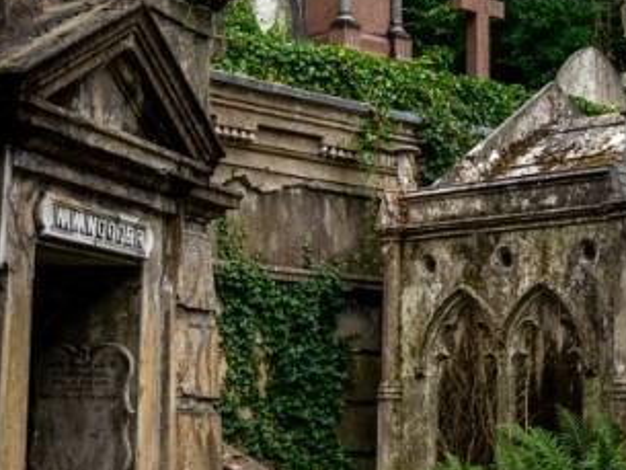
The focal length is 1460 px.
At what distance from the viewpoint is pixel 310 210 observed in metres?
15.5

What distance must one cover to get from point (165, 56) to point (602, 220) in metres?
6.77

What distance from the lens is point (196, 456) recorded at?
820cm

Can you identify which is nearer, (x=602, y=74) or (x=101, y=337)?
(x=101, y=337)

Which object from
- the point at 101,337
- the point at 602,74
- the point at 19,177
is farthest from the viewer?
the point at 602,74

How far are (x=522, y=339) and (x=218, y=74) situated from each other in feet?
13.4

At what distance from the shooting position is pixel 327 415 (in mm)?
15198

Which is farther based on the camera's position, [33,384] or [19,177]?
[33,384]

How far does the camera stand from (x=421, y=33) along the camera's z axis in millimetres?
29145

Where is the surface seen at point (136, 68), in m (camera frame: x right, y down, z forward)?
(-0.86, -0.81, 7.31)

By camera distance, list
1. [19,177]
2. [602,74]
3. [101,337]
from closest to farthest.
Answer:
[19,177] < [101,337] < [602,74]

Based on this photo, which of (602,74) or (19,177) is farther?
(602,74)

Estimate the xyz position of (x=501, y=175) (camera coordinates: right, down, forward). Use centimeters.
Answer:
(194, -61, 1487)

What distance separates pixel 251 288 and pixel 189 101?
7.00 meters

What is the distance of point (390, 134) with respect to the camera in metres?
16.3

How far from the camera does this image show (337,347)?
50.5 feet

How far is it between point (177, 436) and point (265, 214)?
720cm

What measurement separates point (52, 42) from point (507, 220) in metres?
8.18

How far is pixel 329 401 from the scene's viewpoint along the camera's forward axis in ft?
50.0

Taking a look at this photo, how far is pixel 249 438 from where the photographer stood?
1448 centimetres

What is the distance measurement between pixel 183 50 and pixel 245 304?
21.3ft

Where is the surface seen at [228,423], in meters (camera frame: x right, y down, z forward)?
(-0.80, 1.83, 14.25)

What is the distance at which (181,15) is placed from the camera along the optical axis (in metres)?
8.41
